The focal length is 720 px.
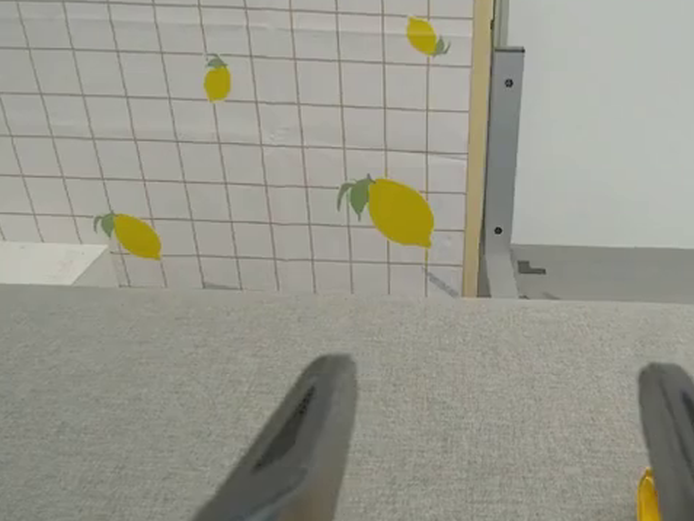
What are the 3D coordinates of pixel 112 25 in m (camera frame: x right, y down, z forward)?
(-0.249, -0.253, 0.853)

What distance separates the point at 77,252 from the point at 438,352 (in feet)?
2.400

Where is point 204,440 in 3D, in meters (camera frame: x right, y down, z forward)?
(-0.056, 0.072, 0.295)

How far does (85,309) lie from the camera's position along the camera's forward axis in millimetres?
407

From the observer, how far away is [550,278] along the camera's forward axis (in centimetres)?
113.7

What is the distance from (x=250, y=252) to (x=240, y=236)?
0.083 ft

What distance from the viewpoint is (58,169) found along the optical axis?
0.946 metres

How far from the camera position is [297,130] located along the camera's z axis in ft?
2.884

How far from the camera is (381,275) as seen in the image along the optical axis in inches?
37.46

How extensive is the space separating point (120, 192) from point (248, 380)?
26.37 inches

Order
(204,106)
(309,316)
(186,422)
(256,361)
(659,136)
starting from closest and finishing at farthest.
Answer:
(186,422)
(256,361)
(309,316)
(204,106)
(659,136)

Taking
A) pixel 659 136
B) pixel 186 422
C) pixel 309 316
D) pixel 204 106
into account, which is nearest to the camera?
pixel 186 422

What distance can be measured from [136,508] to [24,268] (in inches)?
29.36

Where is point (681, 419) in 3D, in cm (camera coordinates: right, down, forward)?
(4.3, 2.1, 8.6)

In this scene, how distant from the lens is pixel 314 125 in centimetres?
87.2

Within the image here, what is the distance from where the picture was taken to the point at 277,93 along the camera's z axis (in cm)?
86.2

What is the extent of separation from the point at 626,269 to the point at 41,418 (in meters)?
1.014

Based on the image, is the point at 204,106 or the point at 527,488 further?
the point at 204,106

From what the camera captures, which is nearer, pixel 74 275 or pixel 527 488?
pixel 527 488

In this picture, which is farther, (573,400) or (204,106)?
(204,106)

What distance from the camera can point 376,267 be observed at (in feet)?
3.108

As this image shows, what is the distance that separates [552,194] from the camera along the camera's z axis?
1.054m

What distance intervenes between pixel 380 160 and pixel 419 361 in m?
0.562
